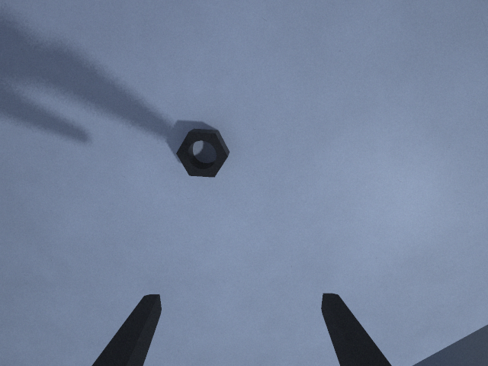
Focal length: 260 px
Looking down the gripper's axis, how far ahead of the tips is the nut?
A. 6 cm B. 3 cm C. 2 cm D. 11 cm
D
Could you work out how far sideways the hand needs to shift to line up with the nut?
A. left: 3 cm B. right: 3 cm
A
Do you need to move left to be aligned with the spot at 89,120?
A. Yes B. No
A
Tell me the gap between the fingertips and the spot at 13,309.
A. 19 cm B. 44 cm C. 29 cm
C
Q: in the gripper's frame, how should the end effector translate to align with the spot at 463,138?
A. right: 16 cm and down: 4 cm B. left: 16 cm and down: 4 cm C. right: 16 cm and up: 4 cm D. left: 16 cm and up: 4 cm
C
